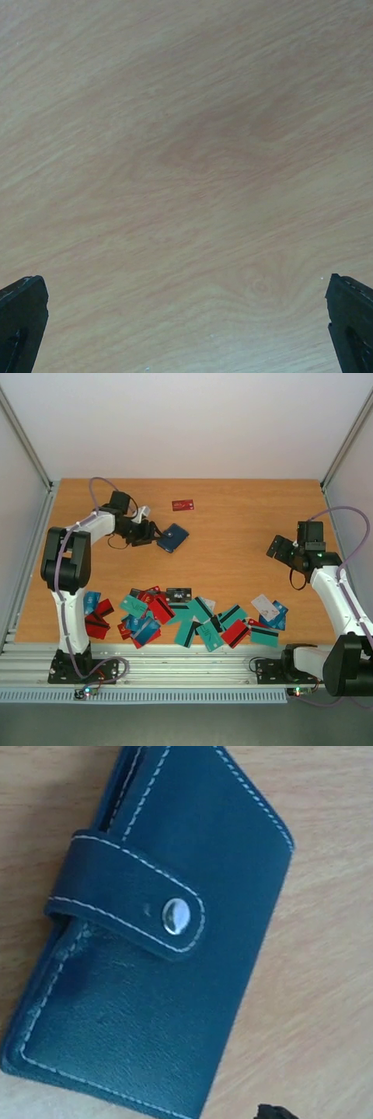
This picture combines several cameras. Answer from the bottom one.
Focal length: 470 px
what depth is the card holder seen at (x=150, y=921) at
about 11.9cm
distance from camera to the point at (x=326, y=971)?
about 24.6cm
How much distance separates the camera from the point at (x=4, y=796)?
about 10.9cm
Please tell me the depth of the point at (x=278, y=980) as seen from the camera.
about 21.2cm
